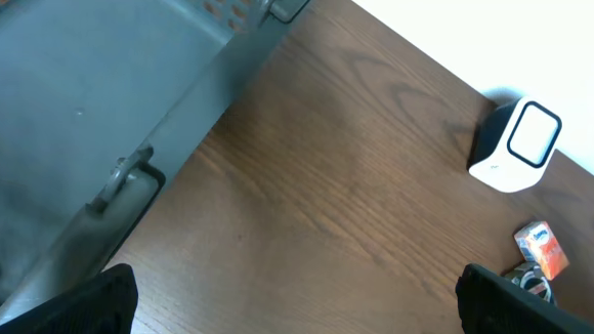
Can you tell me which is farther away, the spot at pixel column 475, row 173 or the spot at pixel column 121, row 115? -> the spot at pixel column 475, row 173
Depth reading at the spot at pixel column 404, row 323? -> 17.1 inches
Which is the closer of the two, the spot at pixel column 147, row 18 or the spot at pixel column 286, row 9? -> the spot at pixel column 286, row 9
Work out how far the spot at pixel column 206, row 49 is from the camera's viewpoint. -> 16.9 inches
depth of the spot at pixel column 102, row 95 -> 14.7 inches
